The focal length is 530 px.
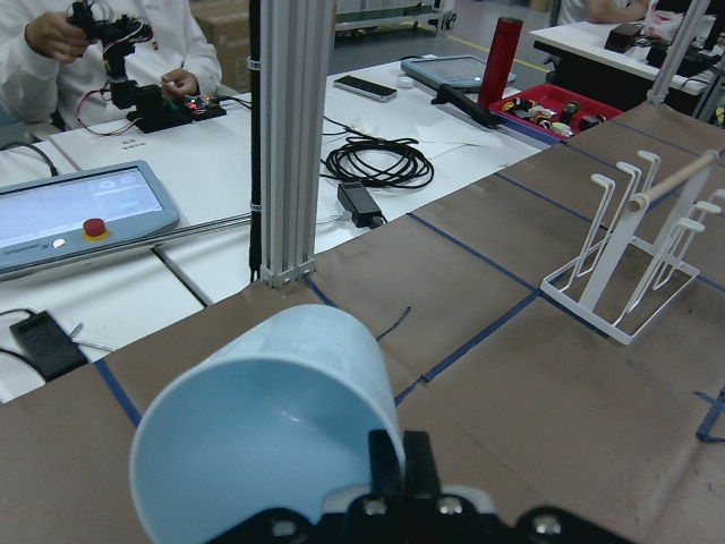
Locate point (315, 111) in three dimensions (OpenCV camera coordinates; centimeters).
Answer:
(-5.1, -16.6, 53.6)

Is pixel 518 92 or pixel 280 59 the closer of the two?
pixel 280 59

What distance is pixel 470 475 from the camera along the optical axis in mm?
488

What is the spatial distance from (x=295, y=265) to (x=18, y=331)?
33.2 cm

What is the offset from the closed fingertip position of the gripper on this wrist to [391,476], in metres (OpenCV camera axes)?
(-0.006, -0.007, -0.030)

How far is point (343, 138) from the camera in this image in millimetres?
1171

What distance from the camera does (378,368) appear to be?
186 millimetres

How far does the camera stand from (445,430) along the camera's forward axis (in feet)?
1.714

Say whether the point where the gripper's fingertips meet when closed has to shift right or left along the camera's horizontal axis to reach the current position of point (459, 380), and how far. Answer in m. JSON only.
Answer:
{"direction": "right", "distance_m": 0.090}

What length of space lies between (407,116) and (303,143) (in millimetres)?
826

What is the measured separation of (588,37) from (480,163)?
1371mm

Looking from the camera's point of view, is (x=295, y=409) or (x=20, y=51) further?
(x=20, y=51)

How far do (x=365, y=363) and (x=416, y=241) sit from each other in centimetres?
60.4

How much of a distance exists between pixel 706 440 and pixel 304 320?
0.546 meters

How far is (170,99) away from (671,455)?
1.110 meters

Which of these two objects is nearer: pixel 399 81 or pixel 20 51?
pixel 20 51

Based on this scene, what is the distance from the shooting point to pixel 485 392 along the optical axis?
0.566m

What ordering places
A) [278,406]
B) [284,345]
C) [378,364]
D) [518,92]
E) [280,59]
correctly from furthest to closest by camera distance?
[518,92] → [280,59] → [278,406] → [378,364] → [284,345]

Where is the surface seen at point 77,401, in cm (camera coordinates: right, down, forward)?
(-27.4, 12.2, 50.0)

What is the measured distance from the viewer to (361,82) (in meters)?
1.433

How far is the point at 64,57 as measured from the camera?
1.038 metres

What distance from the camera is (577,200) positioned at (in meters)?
0.922

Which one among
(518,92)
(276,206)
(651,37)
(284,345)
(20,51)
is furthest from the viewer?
(651,37)

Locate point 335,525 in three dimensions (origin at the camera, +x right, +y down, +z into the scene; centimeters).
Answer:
(-0.6, 5.5, 11.4)

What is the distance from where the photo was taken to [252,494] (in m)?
0.184

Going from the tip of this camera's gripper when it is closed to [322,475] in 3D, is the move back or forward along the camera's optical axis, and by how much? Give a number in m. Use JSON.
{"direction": "forward", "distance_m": 0.035}

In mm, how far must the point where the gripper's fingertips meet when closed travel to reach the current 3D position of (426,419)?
383
